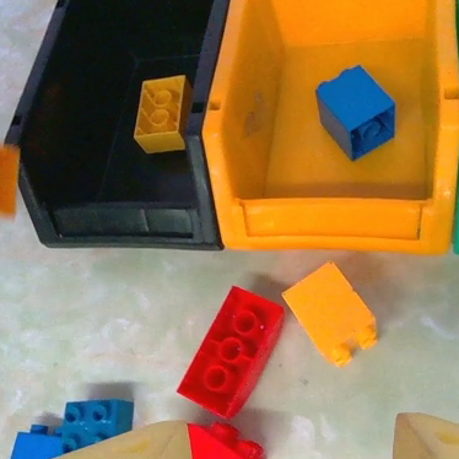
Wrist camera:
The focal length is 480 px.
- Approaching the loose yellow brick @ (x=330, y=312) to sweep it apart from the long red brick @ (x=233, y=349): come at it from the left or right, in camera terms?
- Left.
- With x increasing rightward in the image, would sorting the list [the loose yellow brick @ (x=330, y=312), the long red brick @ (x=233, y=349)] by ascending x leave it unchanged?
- No.
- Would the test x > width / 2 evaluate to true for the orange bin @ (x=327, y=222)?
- Yes.
